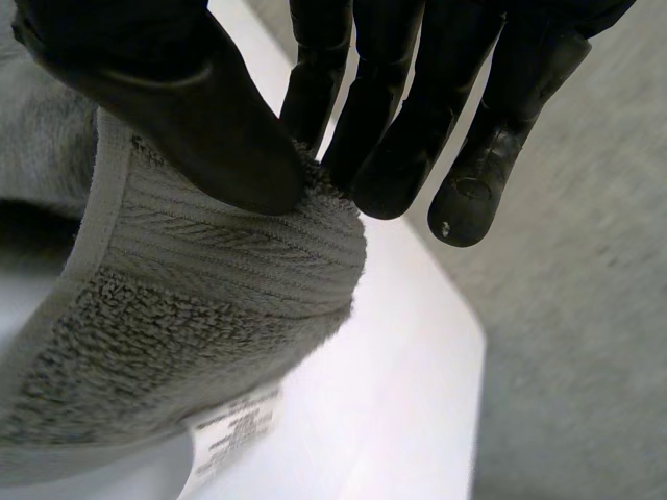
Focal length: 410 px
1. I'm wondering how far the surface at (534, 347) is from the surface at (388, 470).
0.453 m
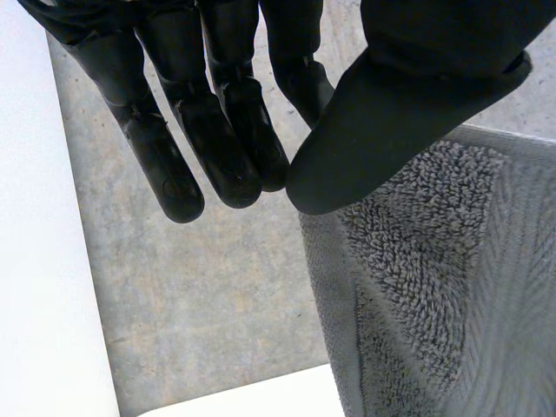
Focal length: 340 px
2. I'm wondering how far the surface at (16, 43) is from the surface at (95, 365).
0.551 m
